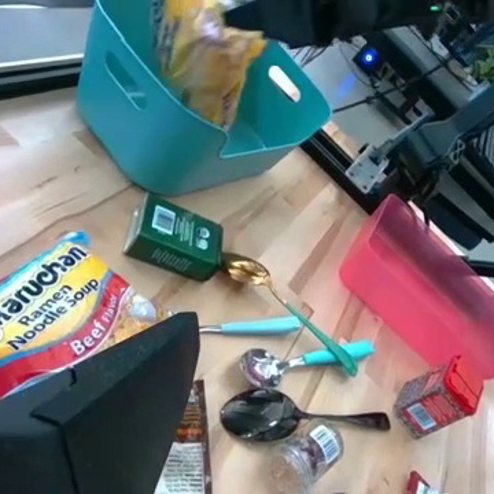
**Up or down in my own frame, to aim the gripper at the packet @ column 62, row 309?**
down

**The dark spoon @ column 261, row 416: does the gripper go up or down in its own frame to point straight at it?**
down

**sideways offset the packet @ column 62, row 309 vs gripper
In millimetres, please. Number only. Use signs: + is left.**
+176

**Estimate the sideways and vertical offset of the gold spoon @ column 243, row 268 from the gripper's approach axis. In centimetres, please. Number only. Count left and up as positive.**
(+8.5, -11.5)

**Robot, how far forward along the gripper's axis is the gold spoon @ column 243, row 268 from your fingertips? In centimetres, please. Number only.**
32.3

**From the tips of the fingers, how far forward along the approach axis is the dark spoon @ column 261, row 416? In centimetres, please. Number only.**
20.7

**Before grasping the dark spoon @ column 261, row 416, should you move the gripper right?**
no

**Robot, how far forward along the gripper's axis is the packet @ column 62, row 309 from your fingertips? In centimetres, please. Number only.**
16.1

